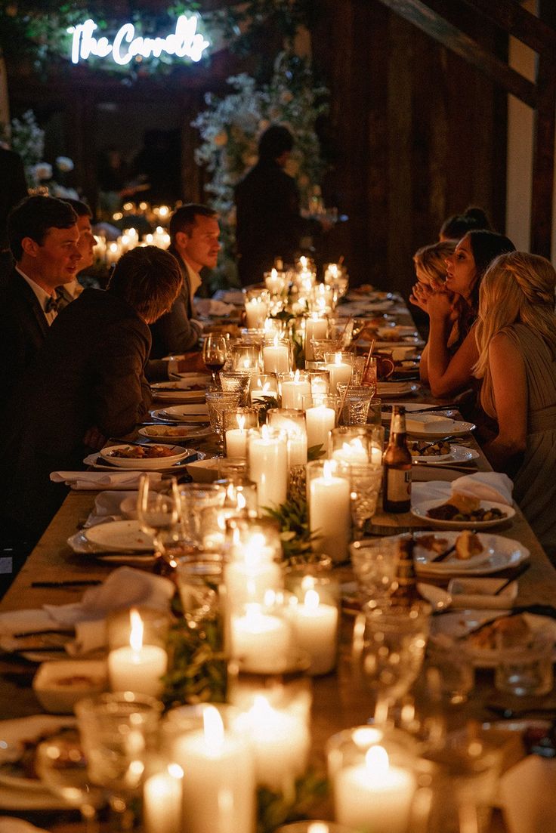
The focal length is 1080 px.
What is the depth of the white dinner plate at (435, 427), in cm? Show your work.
Edge pixels: (406, 426), (473, 427)
True size ≈ 21.3 cm
Apparent size = √((473 - 406)² + (427 - 426)²) = 67 px
Depth = focal length · true size / apparent size = 1080 · 21.3 / 67 = 343.3 cm
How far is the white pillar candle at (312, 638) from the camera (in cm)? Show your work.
Edge pixels: (313, 589), (313, 676)
True size ≈ 12.5 cm
Apparent size = 676 - 589 = 87 px
Depth = focal length · true size / apparent size = 1080 · 12.5 / 87 = 155.2 cm
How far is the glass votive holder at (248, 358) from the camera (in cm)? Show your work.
Edge pixels: (246, 342), (246, 372)
True size ≈ 10.1 cm
Apparent size = 372 - 342 = 30 px
Depth = focal length · true size / apparent size = 1080 · 10.1 / 30 = 363.6 cm
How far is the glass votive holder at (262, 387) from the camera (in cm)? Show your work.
Edge pixels: (263, 372), (263, 399)
True size ≈ 8.1 cm
Apparent size = 399 - 372 = 27 px
Depth = focal length · true size / apparent size = 1080 · 8.1 / 27 = 324.0 cm
